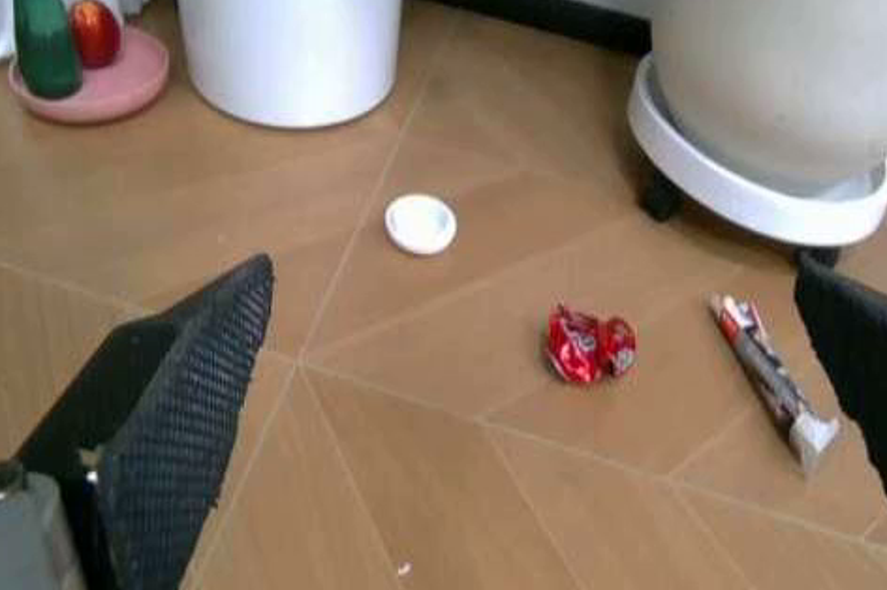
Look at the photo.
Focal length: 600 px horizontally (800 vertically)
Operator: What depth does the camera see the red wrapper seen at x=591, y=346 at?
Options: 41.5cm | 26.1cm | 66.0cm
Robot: 66.0cm
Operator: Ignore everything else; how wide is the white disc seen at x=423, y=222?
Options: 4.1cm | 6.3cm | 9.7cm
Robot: 9.7cm
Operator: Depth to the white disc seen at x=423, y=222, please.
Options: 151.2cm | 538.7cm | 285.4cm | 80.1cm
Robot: 80.1cm
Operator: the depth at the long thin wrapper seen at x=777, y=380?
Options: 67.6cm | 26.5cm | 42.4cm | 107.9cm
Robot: 67.6cm
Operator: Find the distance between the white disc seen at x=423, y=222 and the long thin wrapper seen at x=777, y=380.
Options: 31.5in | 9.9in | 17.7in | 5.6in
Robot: 17.7in
